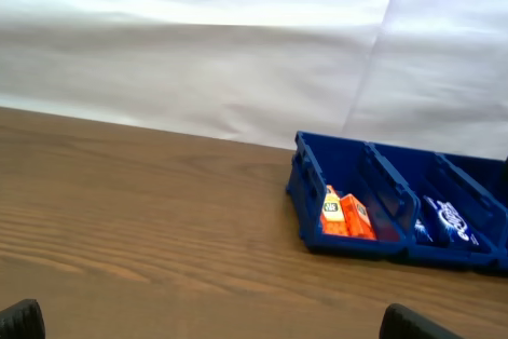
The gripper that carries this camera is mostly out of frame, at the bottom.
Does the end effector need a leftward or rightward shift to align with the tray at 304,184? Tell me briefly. Right, as far as I can tell.
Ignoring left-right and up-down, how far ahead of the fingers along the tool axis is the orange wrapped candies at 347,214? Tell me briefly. Roughly 29.0 cm.
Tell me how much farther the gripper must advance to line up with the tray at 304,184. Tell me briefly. Something like 31.2 cm.
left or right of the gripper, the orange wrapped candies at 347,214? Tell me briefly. Right!
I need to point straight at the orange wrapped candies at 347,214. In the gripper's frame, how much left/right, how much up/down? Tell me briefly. Shift 14.7 cm right and 12.6 cm down.
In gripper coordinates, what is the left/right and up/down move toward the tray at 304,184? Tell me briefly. Shift 9.8 cm right and 9.9 cm down.
